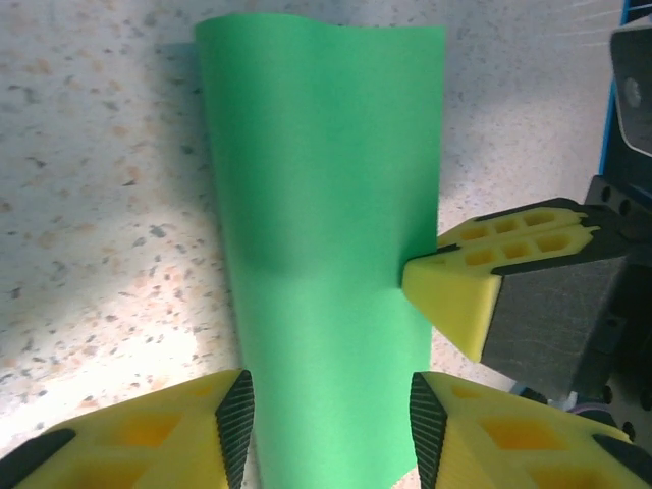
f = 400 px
For point column 46, row 249 versus point column 452, row 253, the deeper object is point column 452, row 253.
The estimated distance from point column 452, row 253 to point column 46, row 249 is 0.129 metres.
Between point column 308, row 285 and point column 548, row 123, the one that lies farther from the camera is point column 548, row 123.
Point column 458, row 324 sits 0.137 metres from the camera.
In terms of distance to the camera, between point column 11, row 314 and point column 387, row 227 the larger belongs to point column 387, row 227.
As the crow flies, point column 387, row 227 to point column 308, row 285 is 0.037 metres.
